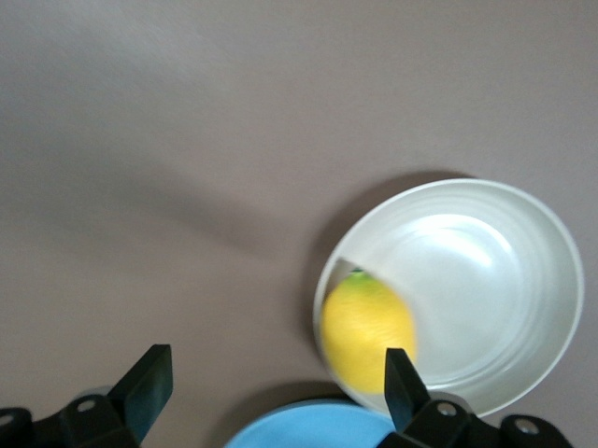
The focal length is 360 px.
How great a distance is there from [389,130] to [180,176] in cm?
15.2

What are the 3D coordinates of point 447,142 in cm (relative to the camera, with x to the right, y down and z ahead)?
(10.4, -6.1, 25.7)

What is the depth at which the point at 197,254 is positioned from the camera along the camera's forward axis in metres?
0.271

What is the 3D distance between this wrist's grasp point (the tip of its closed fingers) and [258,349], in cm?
12.7

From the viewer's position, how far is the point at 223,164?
0.845ft

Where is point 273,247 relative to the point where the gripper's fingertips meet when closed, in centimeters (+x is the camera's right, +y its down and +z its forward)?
(-1.1, -4.8, 10.6)

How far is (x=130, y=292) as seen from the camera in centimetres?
27.3

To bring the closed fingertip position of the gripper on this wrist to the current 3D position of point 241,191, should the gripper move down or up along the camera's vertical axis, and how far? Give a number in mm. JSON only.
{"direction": "up", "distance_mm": 88}

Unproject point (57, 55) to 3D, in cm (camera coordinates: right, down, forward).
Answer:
(-15.9, -11.3, 23.4)

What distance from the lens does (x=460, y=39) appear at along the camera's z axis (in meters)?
0.243

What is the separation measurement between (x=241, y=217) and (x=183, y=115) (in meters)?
0.081

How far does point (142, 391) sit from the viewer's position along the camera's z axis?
0.123 metres

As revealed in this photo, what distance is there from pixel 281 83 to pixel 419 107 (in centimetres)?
9.7

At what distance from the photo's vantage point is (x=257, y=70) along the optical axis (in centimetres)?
24.3

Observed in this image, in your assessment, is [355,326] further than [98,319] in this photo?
No

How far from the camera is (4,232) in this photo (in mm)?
260

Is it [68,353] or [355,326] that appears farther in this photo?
[68,353]

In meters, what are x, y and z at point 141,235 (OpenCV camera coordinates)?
(-0.118, 0.006, 0.266)

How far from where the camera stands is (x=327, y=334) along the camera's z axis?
231 mm

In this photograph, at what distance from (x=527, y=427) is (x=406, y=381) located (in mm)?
36

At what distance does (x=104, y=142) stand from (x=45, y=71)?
5.5cm

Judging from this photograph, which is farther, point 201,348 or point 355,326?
point 201,348

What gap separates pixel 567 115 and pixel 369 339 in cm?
21.3

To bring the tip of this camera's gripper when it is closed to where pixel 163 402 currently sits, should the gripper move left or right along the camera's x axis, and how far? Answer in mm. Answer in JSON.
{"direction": "left", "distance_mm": 45}

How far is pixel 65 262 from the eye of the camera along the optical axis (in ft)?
0.870
